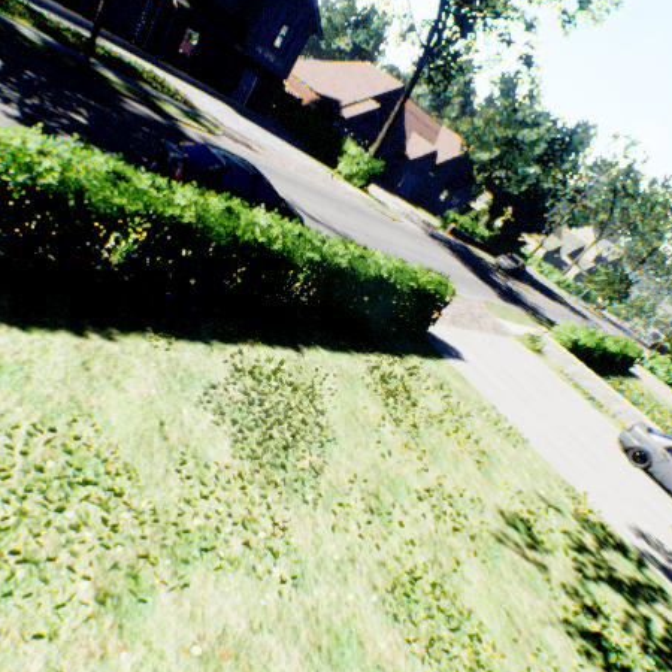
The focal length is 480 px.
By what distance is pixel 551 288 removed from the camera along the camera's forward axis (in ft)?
211

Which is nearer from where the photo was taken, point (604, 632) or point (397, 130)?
point (604, 632)

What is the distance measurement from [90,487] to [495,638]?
558 centimetres

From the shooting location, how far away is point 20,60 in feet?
46.8

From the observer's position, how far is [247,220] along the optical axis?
898cm

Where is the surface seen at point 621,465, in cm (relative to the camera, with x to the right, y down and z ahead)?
(967, 440, 1677)

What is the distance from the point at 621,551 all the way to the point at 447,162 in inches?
1919

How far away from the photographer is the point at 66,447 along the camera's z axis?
16.0 ft

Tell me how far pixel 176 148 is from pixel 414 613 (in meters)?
11.3

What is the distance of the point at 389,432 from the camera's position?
9285 millimetres

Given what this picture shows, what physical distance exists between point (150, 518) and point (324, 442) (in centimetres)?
339

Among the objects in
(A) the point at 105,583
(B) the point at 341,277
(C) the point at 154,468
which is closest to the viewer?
(A) the point at 105,583

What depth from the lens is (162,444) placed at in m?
5.75

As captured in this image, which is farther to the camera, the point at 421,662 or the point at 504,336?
the point at 504,336

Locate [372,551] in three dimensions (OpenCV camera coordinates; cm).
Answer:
(48, 291, 644)

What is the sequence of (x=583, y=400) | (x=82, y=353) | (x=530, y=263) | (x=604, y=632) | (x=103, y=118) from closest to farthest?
(x=82, y=353) → (x=604, y=632) → (x=103, y=118) → (x=583, y=400) → (x=530, y=263)

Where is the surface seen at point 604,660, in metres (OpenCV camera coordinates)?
(4.11, 5.01, 7.55)

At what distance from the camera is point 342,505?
22.3ft

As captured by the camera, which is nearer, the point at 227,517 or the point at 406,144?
the point at 227,517

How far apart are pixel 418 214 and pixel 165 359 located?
40.6 m

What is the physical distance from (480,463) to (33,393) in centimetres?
867

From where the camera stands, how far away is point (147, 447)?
18.3ft

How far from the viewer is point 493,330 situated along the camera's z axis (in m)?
22.3
